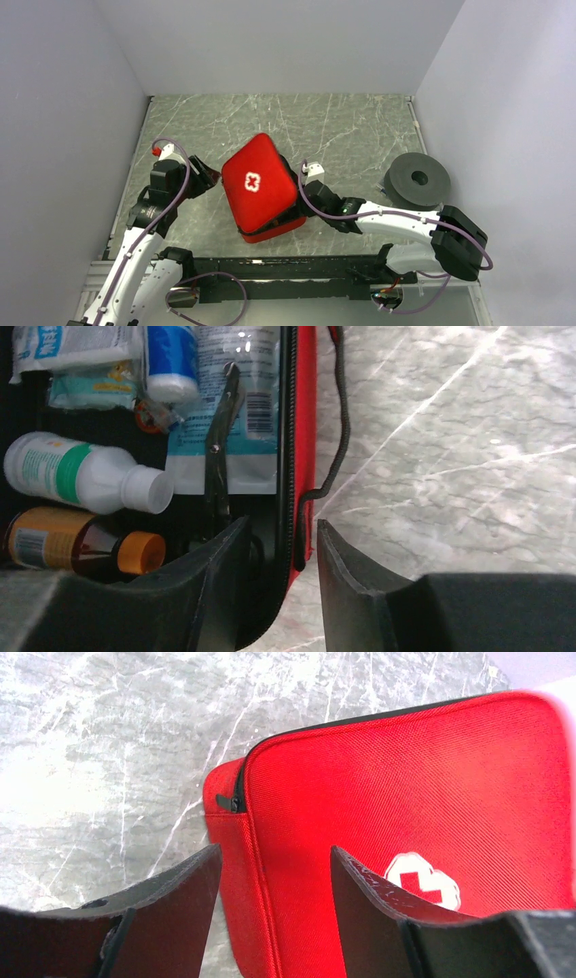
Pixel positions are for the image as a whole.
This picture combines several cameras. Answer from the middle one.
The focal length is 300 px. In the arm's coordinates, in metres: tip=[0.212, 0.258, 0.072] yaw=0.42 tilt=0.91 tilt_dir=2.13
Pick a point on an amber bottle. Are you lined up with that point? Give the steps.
Amber bottle: at (82, 547)
Where the gripper would land if lowered straight down: (282, 524)
Error right in the image ≈ -0.124 m
Error up in the image ≈ -0.016 m
Image right, in the arm's axes = (cos(yaw), sin(yaw)) = (cos(0.42), sin(0.42)) = (0.913, 0.408)
Image up, in the arm's axes = (-sin(yaw), cos(yaw)) = (-0.408, 0.913)
Move = error right × image right + error up × image up = -0.124 × (0.913, 0.408) + (-0.016) × (-0.408, 0.913) = (-0.107, -0.065) m
Target = tip + move = (0.212, 0.258) + (-0.107, -0.065) = (0.105, 0.193) m
Length of the move = √((-0.107)² + (-0.065)²) = 0.125 m
Lined up (within 0.02 m)? 0.125 ≥ 0.02, so no
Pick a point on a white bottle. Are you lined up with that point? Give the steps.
White bottle: at (75, 472)
Where the gripper would land if lowered straight down: (282, 524)
Error right in the image ≈ -0.126 m
Error up in the image ≈ 0.029 m
Image right, in the arm's axes = (cos(yaw), sin(yaw)) = (cos(0.42), sin(0.42)) = (0.913, 0.408)
Image up, in the arm's axes = (-sin(yaw), cos(yaw)) = (-0.408, 0.913)
Move = error right × image right + error up × image up = -0.126 × (0.913, 0.408) + 0.029 × (-0.408, 0.913) = (-0.127, -0.025) m
Target = tip + move = (0.212, 0.258) + (-0.127, -0.025) = (0.085, 0.233) m
Length of the move = √((-0.127)² + (-0.025)²) = 0.129 m
Lined up (within 0.02 m)? 0.129 ≥ 0.02, so no
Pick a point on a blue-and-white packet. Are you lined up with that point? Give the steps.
Blue-and-white packet: at (258, 408)
Where the gripper would land if lowered straight down: (282, 524)
Error right in the image ≈ -0.021 m
Error up in the image ≈ 0.070 m
Image right, in the arm's axes = (cos(yaw), sin(yaw)) = (cos(0.42), sin(0.42)) = (0.913, 0.408)
Image up, in the arm's axes = (-sin(yaw), cos(yaw)) = (-0.408, 0.913)
Move = error right × image right + error up × image up = -0.021 × (0.913, 0.408) + 0.070 × (-0.408, 0.913) = (-0.048, 0.055) m
Target = tip + move = (0.212, 0.258) + (-0.048, 0.055) = (0.164, 0.313) m
Length of the move = √((-0.048)² + 0.055²) = 0.073 m
Lined up (within 0.02 m)? 0.073 ≥ 0.02, so no
